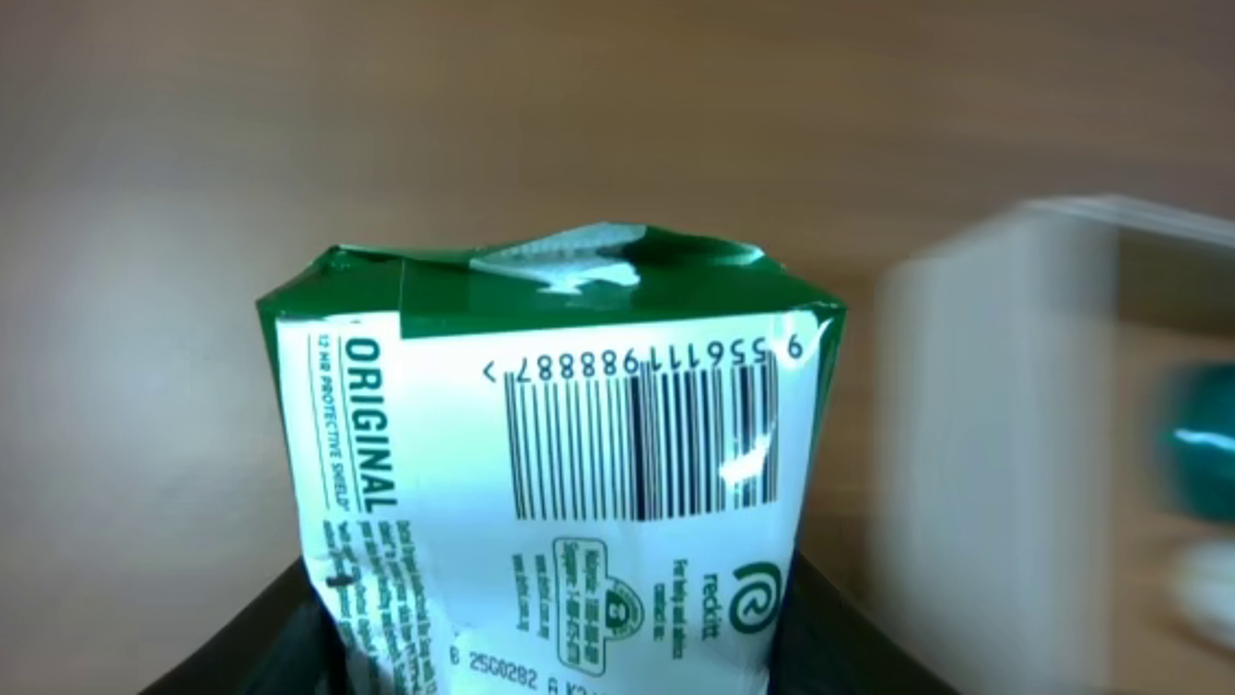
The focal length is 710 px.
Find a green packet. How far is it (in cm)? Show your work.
Pixel: (551, 392)
Endpoints: (291, 460), (809, 460)
Span in pixels = 809 - 291 = 518 px
Actual span: about 4.8 cm
Depth = focal length * actual span / span in pixels = 710 * 4.8 / 518 = 6.6 cm
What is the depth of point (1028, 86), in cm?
38.8
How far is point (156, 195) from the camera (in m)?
0.32
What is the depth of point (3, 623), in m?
0.27
